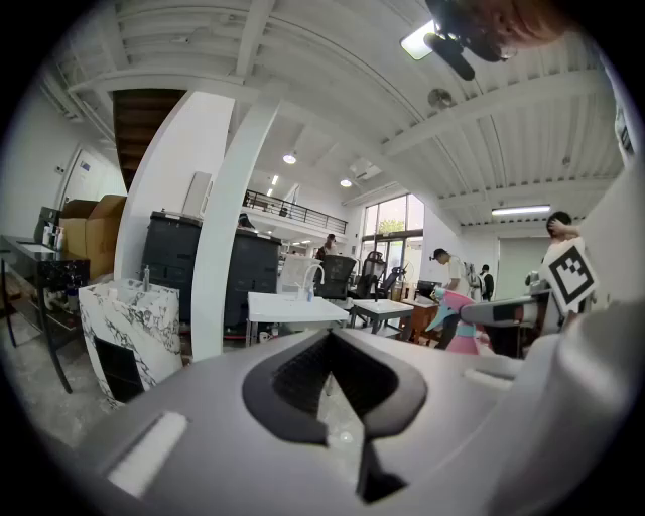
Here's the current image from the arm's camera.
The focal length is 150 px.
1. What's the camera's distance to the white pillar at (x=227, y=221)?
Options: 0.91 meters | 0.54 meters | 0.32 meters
0.91 meters
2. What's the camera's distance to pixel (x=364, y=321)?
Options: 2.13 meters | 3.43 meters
2.13 meters
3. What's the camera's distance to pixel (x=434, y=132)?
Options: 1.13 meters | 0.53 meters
1.13 meters
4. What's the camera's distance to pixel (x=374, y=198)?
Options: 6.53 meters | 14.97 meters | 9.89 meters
6.53 meters
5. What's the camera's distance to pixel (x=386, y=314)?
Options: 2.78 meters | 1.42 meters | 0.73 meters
1.42 meters
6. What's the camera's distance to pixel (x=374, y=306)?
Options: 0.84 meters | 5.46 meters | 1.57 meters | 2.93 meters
1.57 meters
